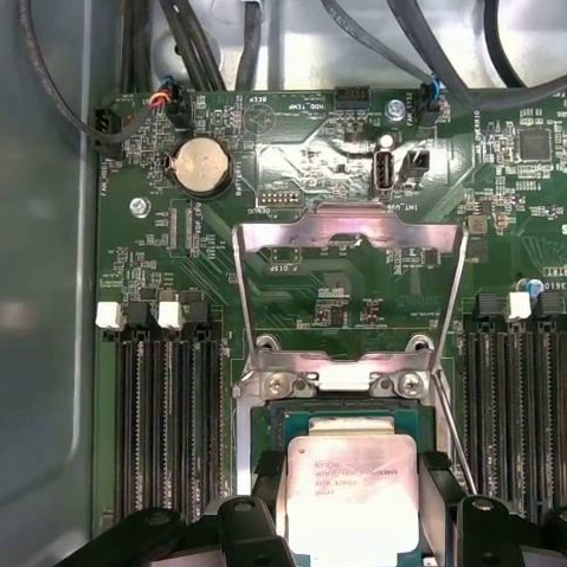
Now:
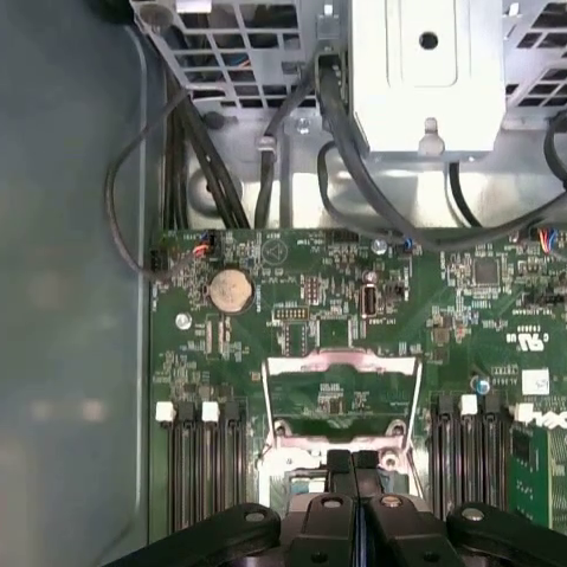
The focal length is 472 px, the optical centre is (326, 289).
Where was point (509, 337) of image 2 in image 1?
[566, 229]
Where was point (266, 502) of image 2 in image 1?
[247, 444]
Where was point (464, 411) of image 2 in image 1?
[513, 314]
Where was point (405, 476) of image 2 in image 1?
[431, 408]
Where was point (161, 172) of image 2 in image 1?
[119, 34]
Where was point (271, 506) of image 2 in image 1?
[253, 447]
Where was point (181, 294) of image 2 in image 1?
[138, 173]
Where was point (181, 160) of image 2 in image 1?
[144, 17]
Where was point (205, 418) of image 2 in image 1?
[162, 323]
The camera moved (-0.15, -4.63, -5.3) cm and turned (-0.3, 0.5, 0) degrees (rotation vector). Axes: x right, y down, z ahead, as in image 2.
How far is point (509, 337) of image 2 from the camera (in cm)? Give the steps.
In image 1: (566, 229)
Lens distortion: small
Corrected for the turn = (566, 229) rotated by (0.3, -0.5, 0) degrees = (561, 227)
Disparity in y = 227 - 337 = -110 px
Pixels from centre = 227 - 289 = -62 px
Depth = (focal length * move down - pixels from centre * move ahead) / disparity = (472 * (-4.63) - (-62) * (-5.3)) / (-110) = (-2185.36 - 328.6) / (-110) = -2513.96 / (-110) = 22.9 cm
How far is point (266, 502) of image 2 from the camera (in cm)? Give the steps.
In image 1: (247, 444)
Lens distortion: small
Corrected for the turn = (247, 444) rotated by (0.3, -0.5, 0) degrees = (243, 441)
Disparity in y = 441 - 502 = -61 px
Pixels from centre = 441 - 289 = 152 px
Depth = (focal length * move down - pixels from centre * move ahead) / disparity = (472 * (-4.63) - 152 * (-5.3)) / (-61) = (-2185.36 - (-805.6)) / (-61) = -1379.76 / (-61) = 22.6 cm
